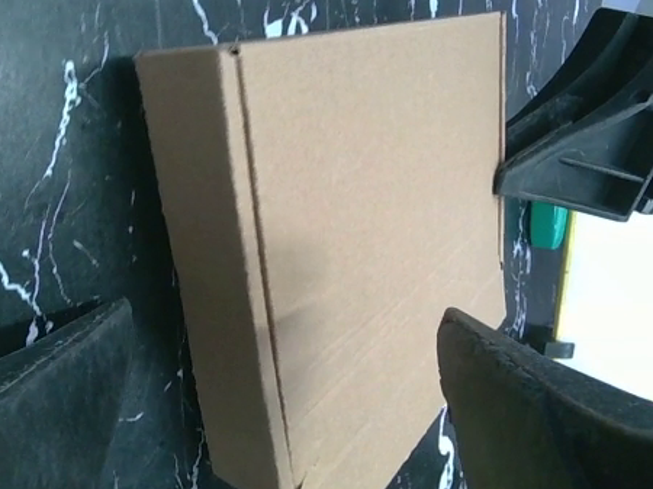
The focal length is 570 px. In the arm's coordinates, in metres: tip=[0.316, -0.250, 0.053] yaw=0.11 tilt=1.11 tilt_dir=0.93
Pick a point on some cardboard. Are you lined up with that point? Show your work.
Cardboard: pixel (325, 163)
Going straight down, the gripper lands at: (279, 319)
Error right in the picture ≈ 0.020 m
Error up in the picture ≈ 0.041 m
Picture right, in the arm's axes = (cos(yaw), sin(yaw)) = (cos(0.11), sin(0.11)) = (0.994, 0.110)
Picture up, in the arm's axes = (-sin(yaw), cos(yaw)) = (-0.110, 0.994)
Move = error right × picture right + error up × picture up = 0.020 × (0.994, 0.110) + 0.041 × (-0.110, 0.994) = (0.015, 0.043) m
Target = tip + move = (0.316, -0.250) + (0.015, 0.043) = (0.331, -0.207) m
Distance to move = √(0.015² + 0.043²) = 0.046 m
Lined up (within 0.02 m)? 0.046 ≥ 0.02, so no
